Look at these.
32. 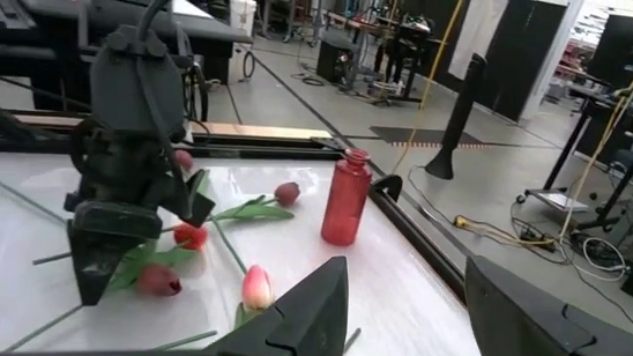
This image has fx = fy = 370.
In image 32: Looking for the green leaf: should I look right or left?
left
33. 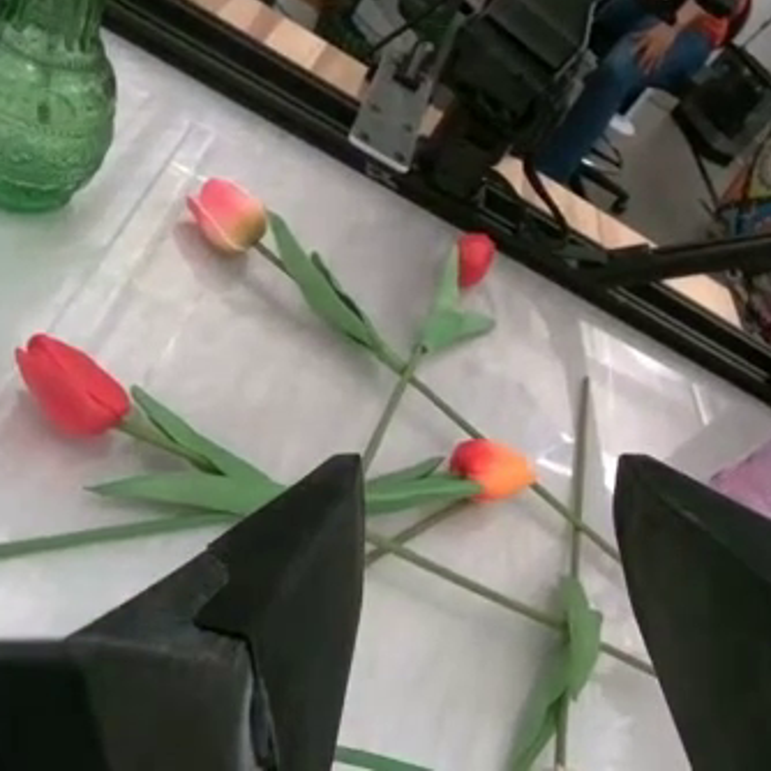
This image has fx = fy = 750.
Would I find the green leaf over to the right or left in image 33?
left
